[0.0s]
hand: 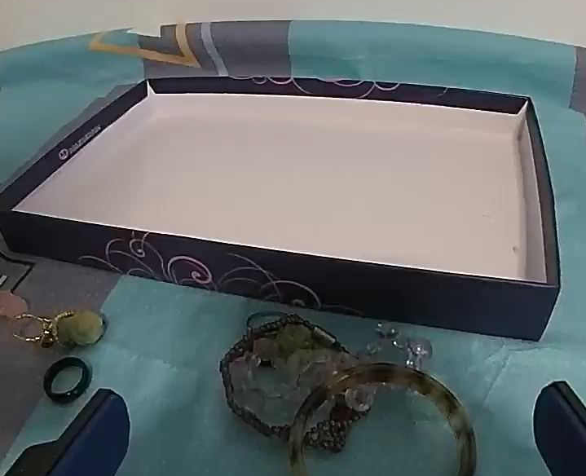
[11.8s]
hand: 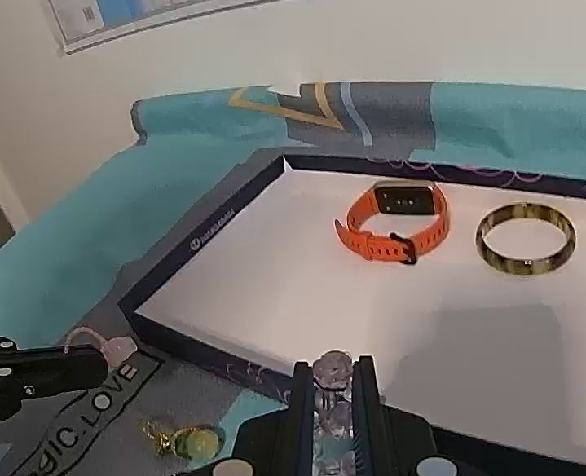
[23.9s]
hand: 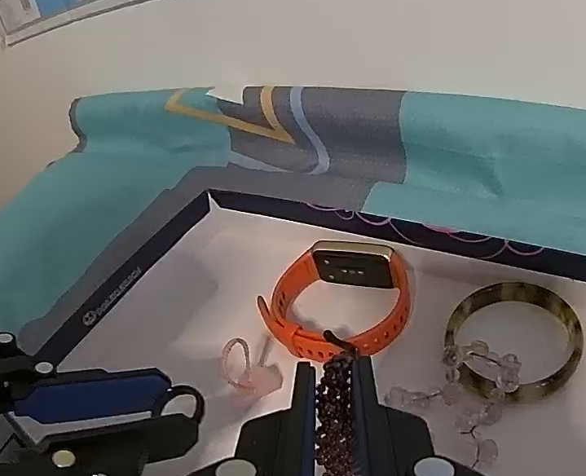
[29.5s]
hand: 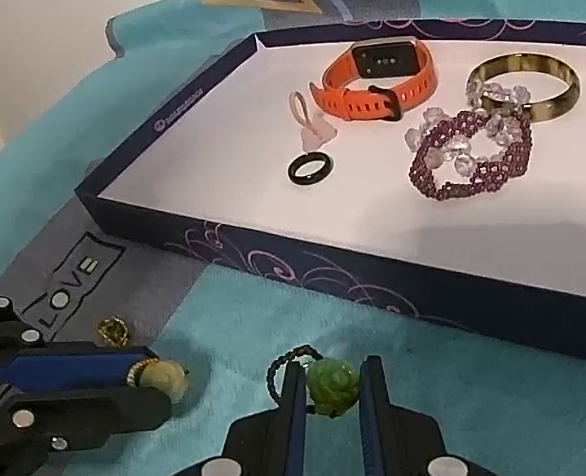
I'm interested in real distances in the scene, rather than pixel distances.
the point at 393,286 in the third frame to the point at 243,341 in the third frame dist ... 8.0cm
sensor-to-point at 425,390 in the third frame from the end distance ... 22.2cm
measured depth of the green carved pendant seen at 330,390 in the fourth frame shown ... 12.3cm
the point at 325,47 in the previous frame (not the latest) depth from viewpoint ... 34.4cm
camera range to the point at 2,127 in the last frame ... 122.5cm
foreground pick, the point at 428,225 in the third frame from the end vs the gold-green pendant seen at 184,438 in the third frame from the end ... the gold-green pendant seen at 184,438 in the third frame from the end
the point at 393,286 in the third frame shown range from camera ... 24.2cm
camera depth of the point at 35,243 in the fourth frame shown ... 30.9cm
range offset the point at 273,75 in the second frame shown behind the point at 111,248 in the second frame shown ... 9.5cm
